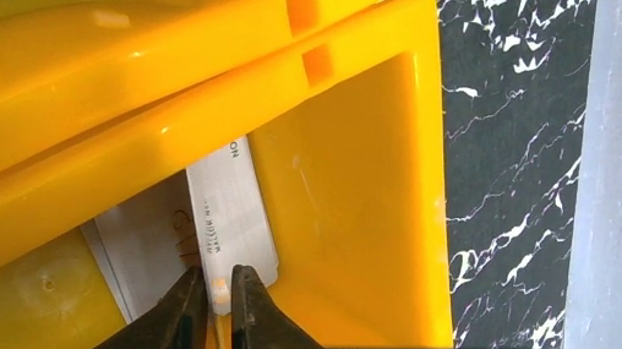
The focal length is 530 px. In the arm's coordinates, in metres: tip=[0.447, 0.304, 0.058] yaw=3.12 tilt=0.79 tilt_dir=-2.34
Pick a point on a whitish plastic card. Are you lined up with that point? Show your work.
Whitish plastic card: pixel (234, 235)
Spot straight below the gripper: (162, 240)
Gap right in the picture ~ 0.025 m
Gap up in the picture ~ -0.001 m
Picture right, in the arm's axes = (cos(yaw), sin(yaw)) = (cos(3.12), sin(3.12)) = (-1.000, 0.022)
Picture up, in the arm's axes = (-sin(yaw), cos(yaw)) = (-0.022, -1.000)
Move = gap right * picture right + gap up * picture up = 0.025 * (-1.000, 0.022) + (-0.001) * (-0.022, -1.000) = (-0.025, 0.002) m
Goal = tip + move = (0.447, 0.304) + (-0.025, 0.002) = (0.422, 0.306) m
Distance to move = sqrt((-0.025)**2 + 0.002**2) = 0.025 m
Lined up (within 0.02 m)? 0.025 >= 0.02, so no
